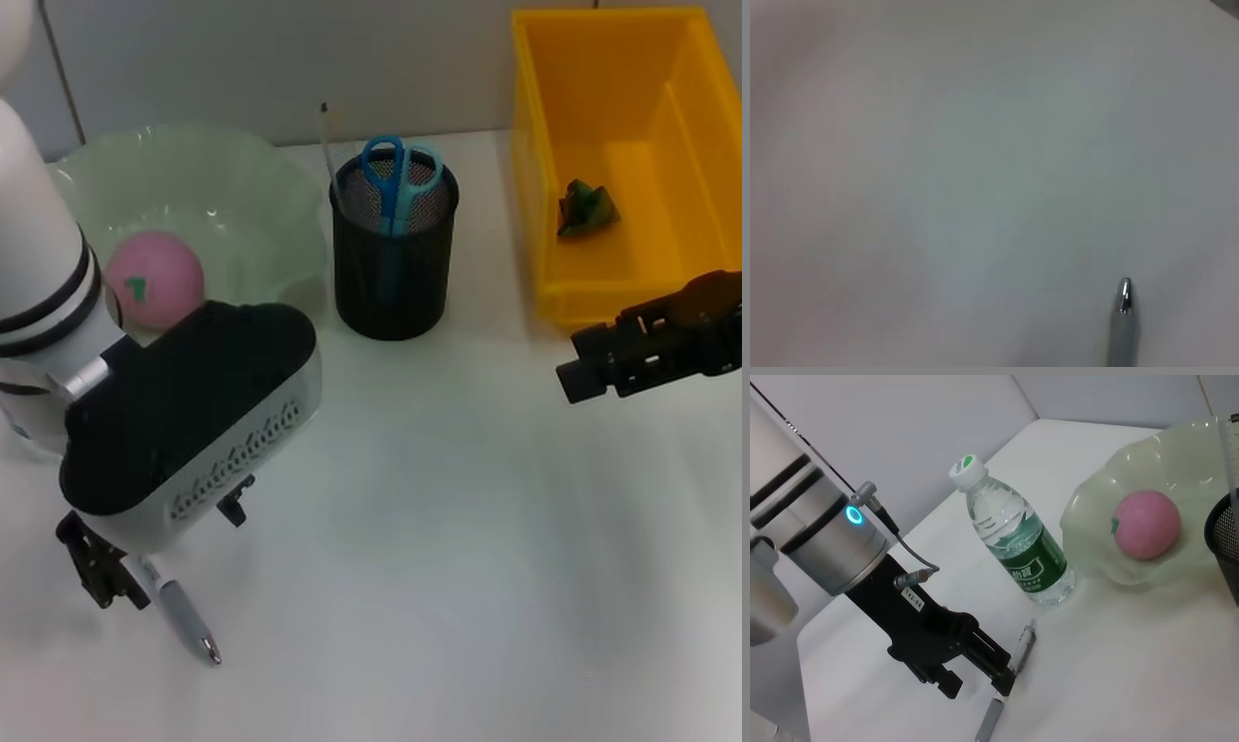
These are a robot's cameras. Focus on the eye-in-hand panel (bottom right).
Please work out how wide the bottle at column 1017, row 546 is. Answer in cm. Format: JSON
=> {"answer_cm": 5.8}
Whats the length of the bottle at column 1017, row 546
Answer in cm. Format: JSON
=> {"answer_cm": 17.9}
